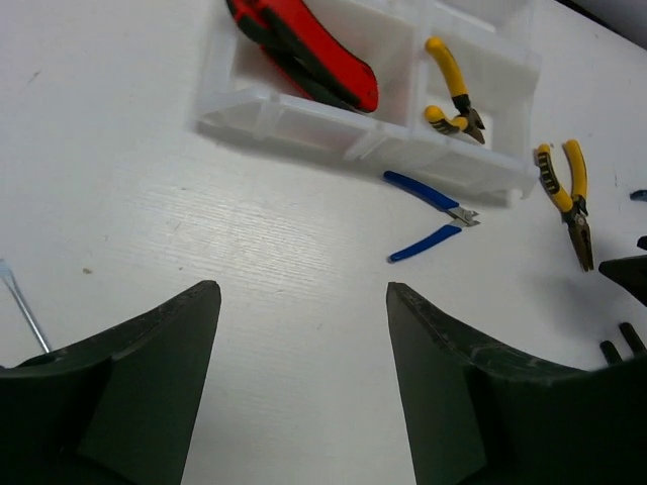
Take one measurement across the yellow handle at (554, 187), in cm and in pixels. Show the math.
Real span ≈ 8.1 cm
Endpoints: (538, 149), (565, 211)
Span in the image = √((565 − 538)² + (211 − 149)²) = 68 px
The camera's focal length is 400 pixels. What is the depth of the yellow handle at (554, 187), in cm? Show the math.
Depth = focal length × real span / span in the image = 400 × 8.1 / 68 = 47.6 cm
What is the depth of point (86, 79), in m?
0.335
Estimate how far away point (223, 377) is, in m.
0.332
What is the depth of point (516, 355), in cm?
8.1
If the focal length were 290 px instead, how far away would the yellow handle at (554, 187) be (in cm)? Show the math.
Depth = focal length × real span / span in the image = 290 × 8.1 / 68 = 34.5 cm
